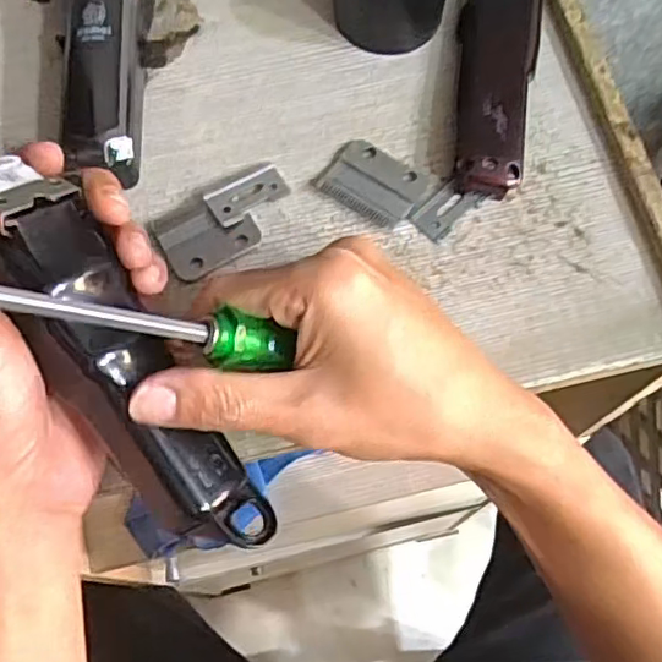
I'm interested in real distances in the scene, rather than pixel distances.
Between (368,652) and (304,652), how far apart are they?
0.330ft

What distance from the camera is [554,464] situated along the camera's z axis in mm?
282

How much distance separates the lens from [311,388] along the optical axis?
268 mm

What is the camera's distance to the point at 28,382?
26.4 cm

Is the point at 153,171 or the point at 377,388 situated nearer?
the point at 377,388

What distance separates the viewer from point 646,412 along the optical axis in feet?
3.18

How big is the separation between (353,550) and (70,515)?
903 mm

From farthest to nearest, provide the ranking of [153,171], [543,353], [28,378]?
[153,171] > [543,353] > [28,378]

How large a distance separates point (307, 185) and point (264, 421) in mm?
148

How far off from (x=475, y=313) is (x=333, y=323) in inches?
4.26

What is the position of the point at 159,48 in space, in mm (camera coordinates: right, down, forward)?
(-93, -153, 402)

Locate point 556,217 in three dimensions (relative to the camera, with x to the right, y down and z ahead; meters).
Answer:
(0.111, -0.056, 0.361)

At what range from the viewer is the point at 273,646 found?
1.10 metres

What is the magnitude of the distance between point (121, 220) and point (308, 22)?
19.0 centimetres

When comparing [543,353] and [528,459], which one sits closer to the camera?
[528,459]

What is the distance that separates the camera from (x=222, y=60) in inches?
15.74

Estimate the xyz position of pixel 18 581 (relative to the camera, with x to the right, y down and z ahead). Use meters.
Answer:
(-0.122, 0.098, 0.279)

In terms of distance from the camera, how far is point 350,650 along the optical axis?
1.10m

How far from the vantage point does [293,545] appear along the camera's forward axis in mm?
812

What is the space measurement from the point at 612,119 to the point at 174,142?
22.3 cm

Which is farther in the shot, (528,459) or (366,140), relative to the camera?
(366,140)

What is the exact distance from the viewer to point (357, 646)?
43.45 inches

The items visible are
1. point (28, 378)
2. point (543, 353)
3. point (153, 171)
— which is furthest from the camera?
point (153, 171)
